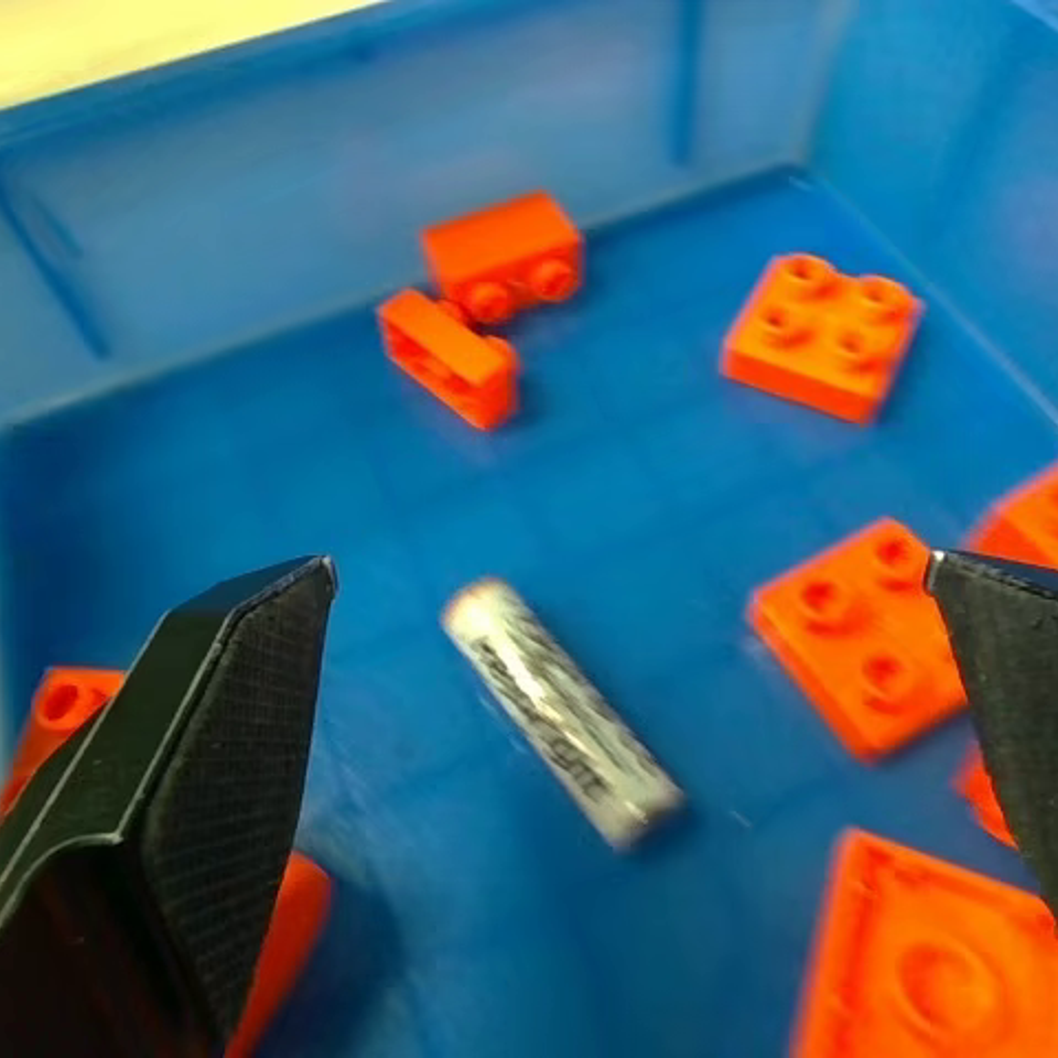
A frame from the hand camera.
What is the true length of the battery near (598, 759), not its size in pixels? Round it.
2 inches

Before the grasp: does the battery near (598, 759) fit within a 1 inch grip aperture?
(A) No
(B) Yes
(B) Yes

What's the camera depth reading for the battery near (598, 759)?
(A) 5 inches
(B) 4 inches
(A) 5 inches

